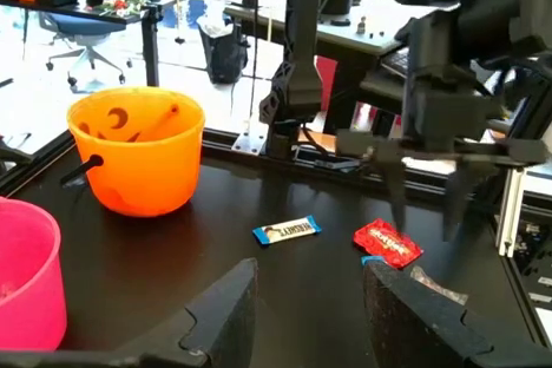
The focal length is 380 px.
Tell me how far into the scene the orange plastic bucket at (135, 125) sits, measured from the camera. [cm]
58.3 centimetres
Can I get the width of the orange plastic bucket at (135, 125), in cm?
14.5 centimetres
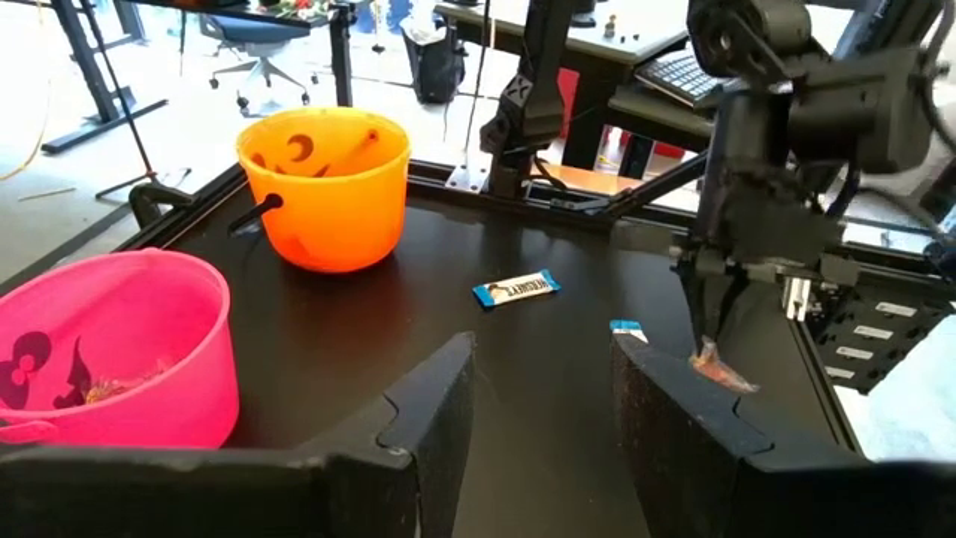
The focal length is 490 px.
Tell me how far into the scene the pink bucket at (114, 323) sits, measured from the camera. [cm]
37.5 centimetres
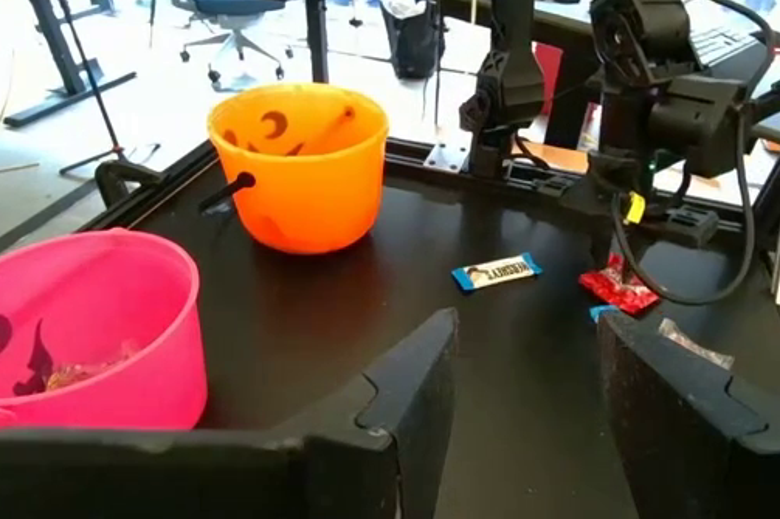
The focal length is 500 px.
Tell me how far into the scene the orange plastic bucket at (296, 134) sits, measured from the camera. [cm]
58.3 centimetres
